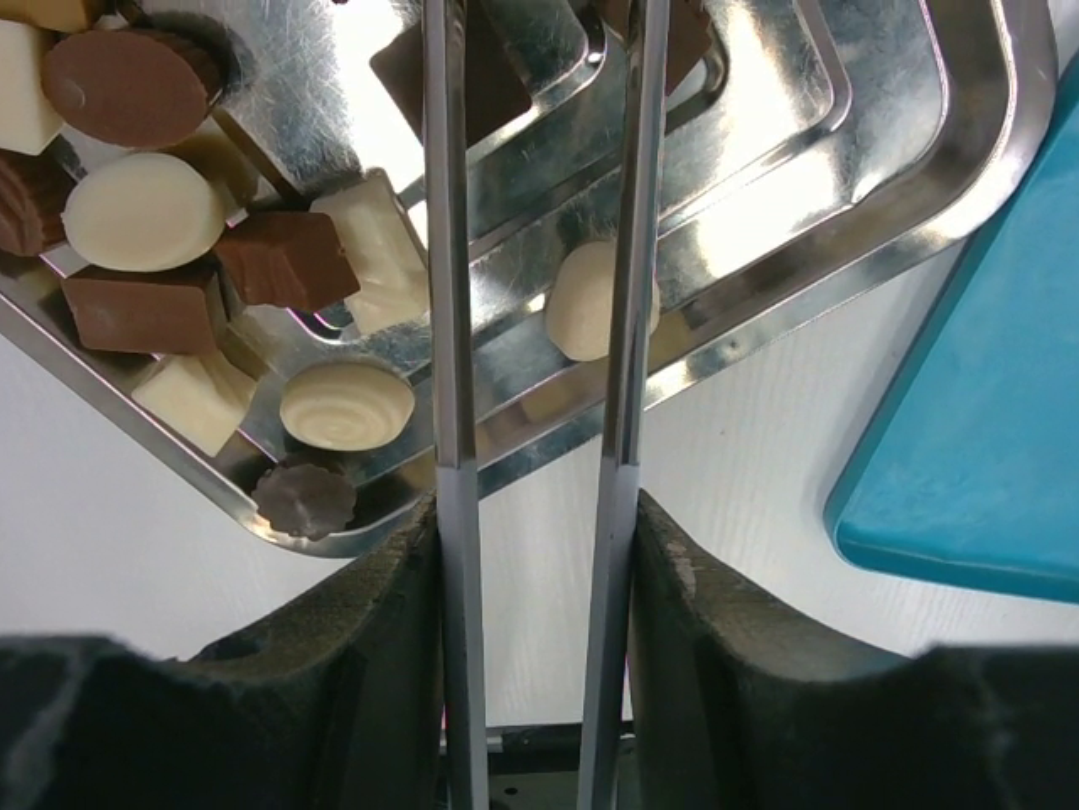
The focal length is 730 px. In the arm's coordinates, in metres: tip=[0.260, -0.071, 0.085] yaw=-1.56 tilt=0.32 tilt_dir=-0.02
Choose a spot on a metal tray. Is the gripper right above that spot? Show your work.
Metal tray: pixel (860, 108)
Spot straight below the gripper: (536, 333)
Offset right in the picture ~ 0.082 m
Offset up in the picture ~ 0.061 m
Picture right, in the arm's axes = (cos(yaw), sin(yaw)) = (cos(-1.56), sin(-1.56)) = (0.011, -1.000)
Picture up, in the arm's axes = (-sin(yaw), cos(yaw)) = (1.000, 0.011)
Move = offset right * picture right + offset up * picture up = 0.082 * (0.011, -1.000) + 0.061 * (1.000, 0.011) = (0.062, -0.081) m
Target = tip + move = (0.260, -0.071) + (0.062, -0.081) = (0.322, -0.152) m
Length of the move = sqrt(0.062**2 + (-0.081)**2) = 0.102 m
Lined up (within 0.02 m)? 0.102 >= 0.02, so no
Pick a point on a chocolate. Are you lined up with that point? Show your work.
Chocolate: pixel (132, 80)
Spot straight below the gripper: (536, 333)
Offset right in the picture ~ -0.087 m
Offset up in the picture ~ 0.072 m
Picture right, in the arm's axes = (cos(yaw), sin(yaw)) = (cos(-1.56), sin(-1.56)) = (0.011, -1.000)
Picture up, in the arm's axes = (-sin(yaw), cos(yaw)) = (1.000, 0.011)
Move = offset right * picture right + offset up * picture up = -0.087 * (0.011, -1.000) + 0.072 * (1.000, 0.011) = (0.071, 0.088) m
Target = tip + move = (0.260, -0.071) + (0.071, 0.088) = (0.331, 0.017) m
Length of the move = sqrt(0.071**2 + 0.088**2) = 0.113 m
Lined up (within 0.02 m)? 0.113 >= 0.02, so no
